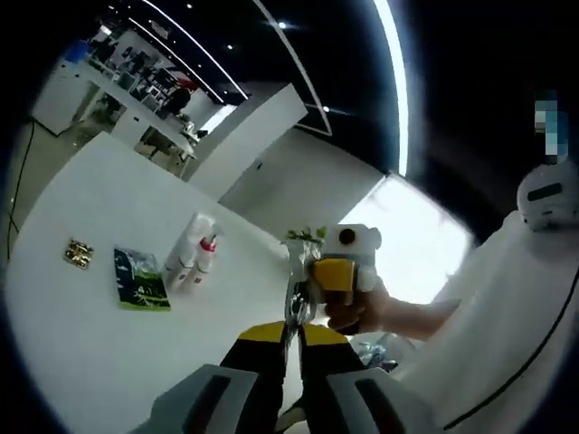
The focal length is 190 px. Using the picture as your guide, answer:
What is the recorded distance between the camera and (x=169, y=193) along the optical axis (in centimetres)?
68.4

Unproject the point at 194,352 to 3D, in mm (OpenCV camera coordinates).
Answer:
(-185, 214, 268)

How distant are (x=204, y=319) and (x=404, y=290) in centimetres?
247.8

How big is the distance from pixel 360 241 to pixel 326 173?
9.869ft

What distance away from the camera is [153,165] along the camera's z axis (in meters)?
0.736

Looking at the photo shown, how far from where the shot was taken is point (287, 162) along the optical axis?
3.366 m

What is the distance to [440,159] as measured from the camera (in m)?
1.810

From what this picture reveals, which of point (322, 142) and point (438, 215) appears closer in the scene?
point (438, 215)

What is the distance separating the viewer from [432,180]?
2222mm

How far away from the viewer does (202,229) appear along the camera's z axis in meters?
0.354

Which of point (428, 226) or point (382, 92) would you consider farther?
point (428, 226)

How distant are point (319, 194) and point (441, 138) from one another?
2.003 metres

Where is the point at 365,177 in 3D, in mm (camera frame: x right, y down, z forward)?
(1100, -918, 2800)

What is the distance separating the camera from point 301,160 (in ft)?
10.772

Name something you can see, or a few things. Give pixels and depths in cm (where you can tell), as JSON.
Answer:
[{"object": "white table", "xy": [81, 344]}, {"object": "green packet", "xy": [140, 280], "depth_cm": 27.9}]

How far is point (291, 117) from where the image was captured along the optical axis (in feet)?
8.823

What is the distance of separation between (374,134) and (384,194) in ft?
3.097

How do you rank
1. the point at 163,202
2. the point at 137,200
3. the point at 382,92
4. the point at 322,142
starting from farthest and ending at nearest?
1. the point at 322,142
2. the point at 382,92
3. the point at 163,202
4. the point at 137,200
